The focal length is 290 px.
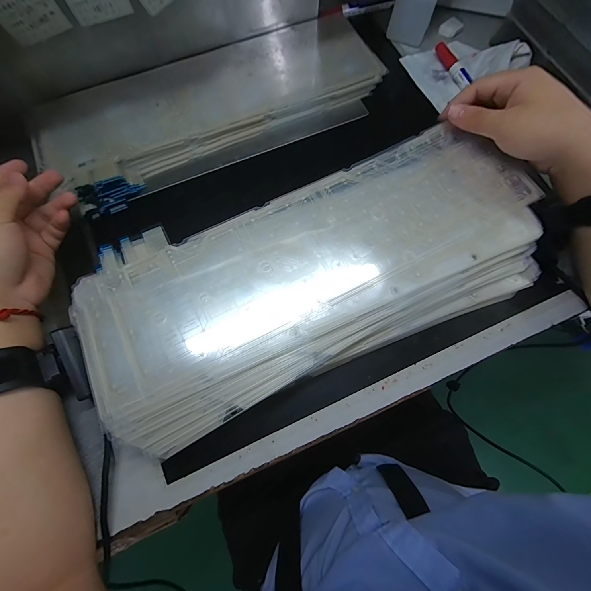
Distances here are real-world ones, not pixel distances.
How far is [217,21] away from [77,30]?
162mm

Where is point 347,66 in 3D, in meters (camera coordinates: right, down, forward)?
(0.071, -0.311, 0.391)

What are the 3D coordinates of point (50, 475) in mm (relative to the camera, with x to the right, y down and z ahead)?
(-198, 145, 233)

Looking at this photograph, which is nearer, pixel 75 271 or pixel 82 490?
pixel 82 490

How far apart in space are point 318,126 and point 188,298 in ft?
0.965

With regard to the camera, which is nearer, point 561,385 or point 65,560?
point 65,560

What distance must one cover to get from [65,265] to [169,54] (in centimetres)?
30.6

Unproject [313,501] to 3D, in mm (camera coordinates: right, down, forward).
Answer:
(25, 284, 397)

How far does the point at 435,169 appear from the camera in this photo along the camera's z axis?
1.004ft

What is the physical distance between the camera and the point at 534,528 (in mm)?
211

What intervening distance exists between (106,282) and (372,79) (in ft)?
1.349

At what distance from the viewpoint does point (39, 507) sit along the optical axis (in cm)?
21.9

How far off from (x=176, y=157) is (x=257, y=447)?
1.150ft

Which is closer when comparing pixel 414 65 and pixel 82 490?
pixel 82 490

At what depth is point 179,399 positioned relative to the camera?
0.246 m

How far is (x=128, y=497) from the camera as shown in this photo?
0.271 m

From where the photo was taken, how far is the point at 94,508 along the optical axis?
0.847 ft

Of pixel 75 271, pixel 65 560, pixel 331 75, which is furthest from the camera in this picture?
pixel 331 75

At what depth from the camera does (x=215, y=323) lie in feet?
0.849

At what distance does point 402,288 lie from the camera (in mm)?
269

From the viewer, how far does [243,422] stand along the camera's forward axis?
0.925ft

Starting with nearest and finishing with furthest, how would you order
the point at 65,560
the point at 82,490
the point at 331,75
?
the point at 65,560 < the point at 82,490 < the point at 331,75

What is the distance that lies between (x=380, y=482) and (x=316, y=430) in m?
0.173
